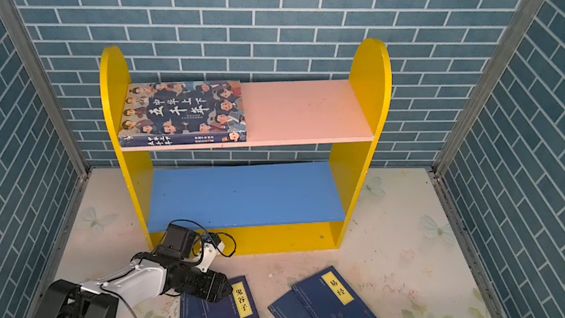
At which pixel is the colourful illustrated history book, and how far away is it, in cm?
(180, 111), 73.6 cm
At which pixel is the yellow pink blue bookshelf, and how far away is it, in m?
(290, 186), 1.028 m
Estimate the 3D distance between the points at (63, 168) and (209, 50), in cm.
59.7
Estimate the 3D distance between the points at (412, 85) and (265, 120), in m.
0.53
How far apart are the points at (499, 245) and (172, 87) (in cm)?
92.4
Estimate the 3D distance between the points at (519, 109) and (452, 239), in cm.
37.7
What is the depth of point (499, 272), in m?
1.00
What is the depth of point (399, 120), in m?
1.14
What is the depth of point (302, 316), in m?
0.91
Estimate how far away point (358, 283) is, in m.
0.97
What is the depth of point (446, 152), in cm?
121.2
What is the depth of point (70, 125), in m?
1.14
